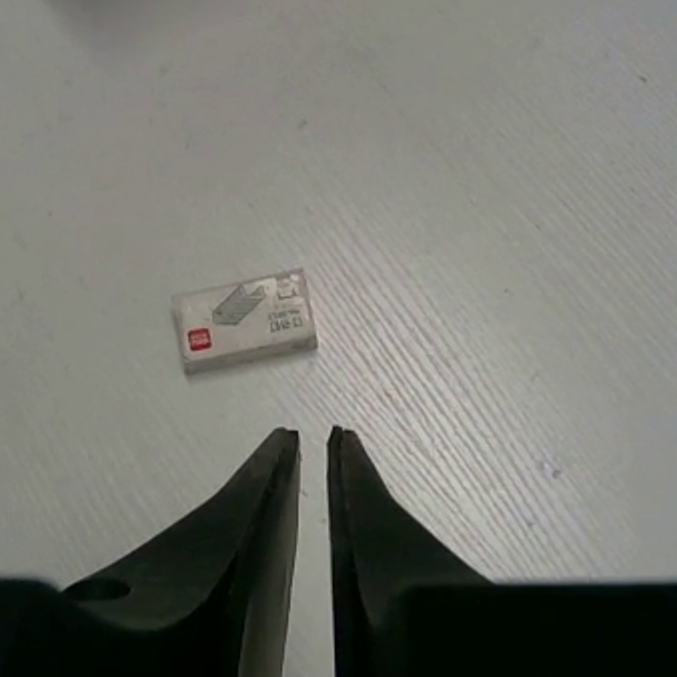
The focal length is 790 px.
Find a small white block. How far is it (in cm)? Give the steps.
Pixel: (255, 319)
Edge pixels: (179, 333), (309, 308)
Size in pixels = sqrt((309 - 179)**2 + (333 - 308)**2) = 132 px
Real size ~ 5.3 cm
Distance from the camera = focal length * real size / size in pixels = 790 * 5.3 / 132 = 31.7 cm
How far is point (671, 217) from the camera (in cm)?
34.4
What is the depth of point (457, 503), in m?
0.31
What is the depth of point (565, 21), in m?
0.37
